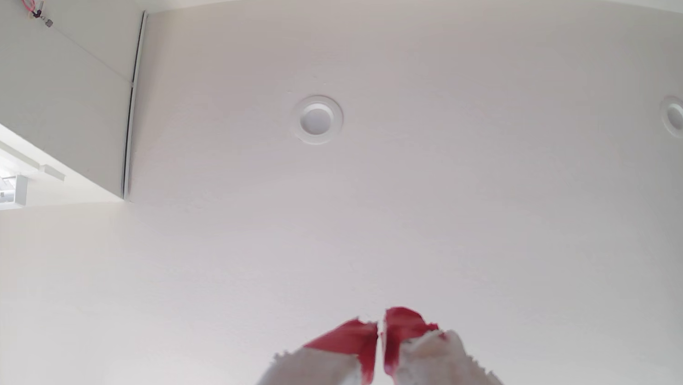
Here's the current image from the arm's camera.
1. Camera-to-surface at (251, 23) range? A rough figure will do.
Approximately 0.95 meters.
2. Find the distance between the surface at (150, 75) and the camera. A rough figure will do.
Maybe 0.94 meters.
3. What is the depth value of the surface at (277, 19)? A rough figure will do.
Roughly 0.94 meters.
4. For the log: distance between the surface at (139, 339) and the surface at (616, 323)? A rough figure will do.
The distance is about 0.78 meters.
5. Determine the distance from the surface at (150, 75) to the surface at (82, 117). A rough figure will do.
About 0.24 meters.
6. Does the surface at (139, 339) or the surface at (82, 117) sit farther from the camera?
It's the surface at (139, 339).
